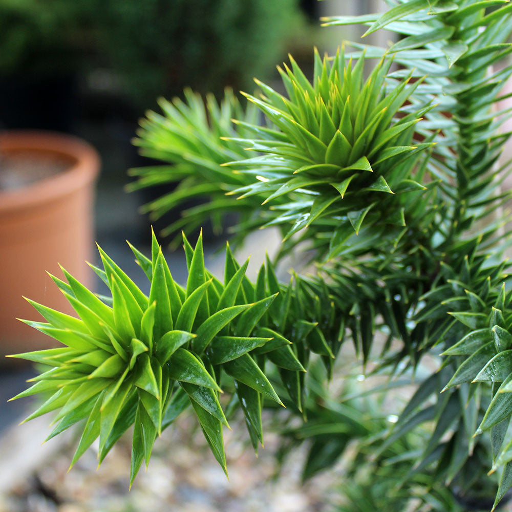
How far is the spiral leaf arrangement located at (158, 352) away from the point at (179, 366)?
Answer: Best guess: 1.3 centimeters.
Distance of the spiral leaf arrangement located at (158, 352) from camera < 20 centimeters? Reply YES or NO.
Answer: NO.
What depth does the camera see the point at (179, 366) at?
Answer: The depth is 42.6 centimeters.
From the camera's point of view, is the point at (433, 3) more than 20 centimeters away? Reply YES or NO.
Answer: YES.
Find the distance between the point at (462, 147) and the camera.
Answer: Somewhere near 55.0 centimeters.
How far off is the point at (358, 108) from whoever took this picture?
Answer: Its depth is about 46.1 centimeters.
